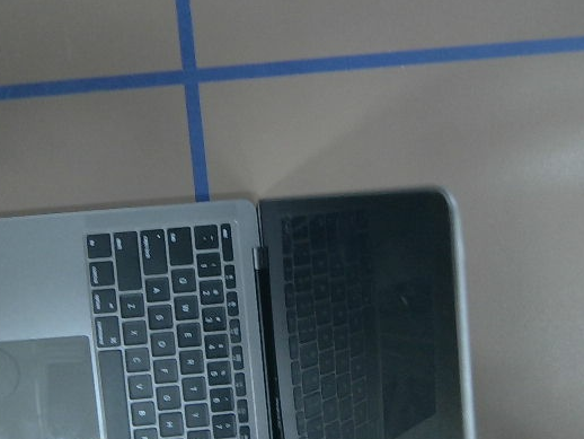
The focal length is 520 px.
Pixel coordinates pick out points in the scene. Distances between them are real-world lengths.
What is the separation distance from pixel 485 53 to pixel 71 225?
0.31 meters

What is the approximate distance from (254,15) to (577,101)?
0.773 ft

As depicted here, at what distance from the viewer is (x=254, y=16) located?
1.203 ft

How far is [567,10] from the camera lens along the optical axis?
0.37 meters

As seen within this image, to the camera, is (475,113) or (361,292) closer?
(361,292)

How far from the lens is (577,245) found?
375 millimetres

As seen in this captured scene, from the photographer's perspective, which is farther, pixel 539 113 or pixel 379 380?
pixel 539 113

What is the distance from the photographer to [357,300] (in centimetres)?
24.5

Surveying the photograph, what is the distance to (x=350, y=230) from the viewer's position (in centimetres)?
24.4

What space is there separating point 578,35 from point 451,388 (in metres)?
0.30

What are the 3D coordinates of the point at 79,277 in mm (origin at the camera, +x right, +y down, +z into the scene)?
(-150, 41, 368)

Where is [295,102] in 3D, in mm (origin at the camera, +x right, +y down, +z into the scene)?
(3, -83, 370)

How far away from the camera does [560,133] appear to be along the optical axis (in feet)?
1.22

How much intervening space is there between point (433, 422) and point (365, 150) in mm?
214

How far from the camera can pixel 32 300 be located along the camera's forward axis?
1.209 ft

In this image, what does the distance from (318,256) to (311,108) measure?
0.434 ft

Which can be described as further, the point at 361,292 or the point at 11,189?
the point at 11,189

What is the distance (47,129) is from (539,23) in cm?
35.4

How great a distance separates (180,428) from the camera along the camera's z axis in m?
0.37

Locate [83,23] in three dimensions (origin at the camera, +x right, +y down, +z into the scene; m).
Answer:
(-0.145, -0.137, 0.366)

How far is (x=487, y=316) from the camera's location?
378 millimetres
